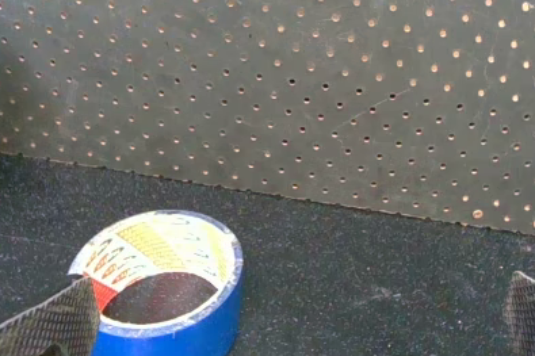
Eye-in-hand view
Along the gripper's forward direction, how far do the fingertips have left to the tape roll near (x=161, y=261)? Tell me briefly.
That'd be 14.2 centimetres.
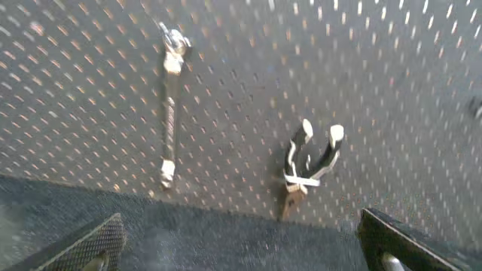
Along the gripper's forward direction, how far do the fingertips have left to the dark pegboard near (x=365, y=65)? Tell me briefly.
That'd be 21.8 centimetres.
